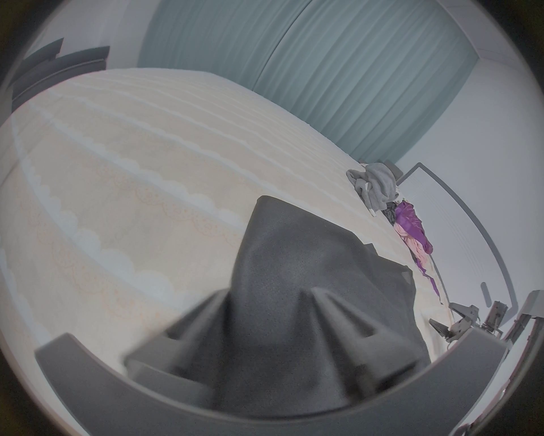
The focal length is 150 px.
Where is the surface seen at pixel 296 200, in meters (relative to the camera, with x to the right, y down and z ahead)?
(0.034, -0.025, 0.201)

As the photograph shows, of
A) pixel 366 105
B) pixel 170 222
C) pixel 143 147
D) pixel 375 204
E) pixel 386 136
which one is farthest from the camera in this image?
pixel 386 136

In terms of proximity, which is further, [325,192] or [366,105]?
[366,105]

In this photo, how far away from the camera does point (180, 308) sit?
0.070 metres

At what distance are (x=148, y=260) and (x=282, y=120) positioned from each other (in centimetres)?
65.5

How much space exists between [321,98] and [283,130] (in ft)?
3.672

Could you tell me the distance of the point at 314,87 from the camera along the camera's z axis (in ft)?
3.342

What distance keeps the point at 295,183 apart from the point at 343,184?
0.229 meters

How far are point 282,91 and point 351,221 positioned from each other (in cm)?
143.6

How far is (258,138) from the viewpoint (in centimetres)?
27.5

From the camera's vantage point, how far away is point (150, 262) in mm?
75

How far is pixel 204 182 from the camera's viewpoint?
13.7cm

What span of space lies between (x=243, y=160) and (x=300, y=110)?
1.401 meters

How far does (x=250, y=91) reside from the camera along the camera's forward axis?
2.761 feet

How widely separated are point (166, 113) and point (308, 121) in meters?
1.423

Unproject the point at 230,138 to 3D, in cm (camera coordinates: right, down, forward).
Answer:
(-6.8, -12.9, 21.8)

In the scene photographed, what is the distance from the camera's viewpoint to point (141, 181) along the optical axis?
100mm

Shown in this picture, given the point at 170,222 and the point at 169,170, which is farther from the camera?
the point at 169,170

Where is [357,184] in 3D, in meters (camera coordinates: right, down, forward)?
(0.285, -0.112, 0.435)

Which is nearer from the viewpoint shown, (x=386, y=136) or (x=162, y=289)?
(x=162, y=289)

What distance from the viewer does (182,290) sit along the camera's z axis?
7.6cm

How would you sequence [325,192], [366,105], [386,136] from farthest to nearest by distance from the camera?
[386,136] → [366,105] → [325,192]

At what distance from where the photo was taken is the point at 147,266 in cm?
7.2
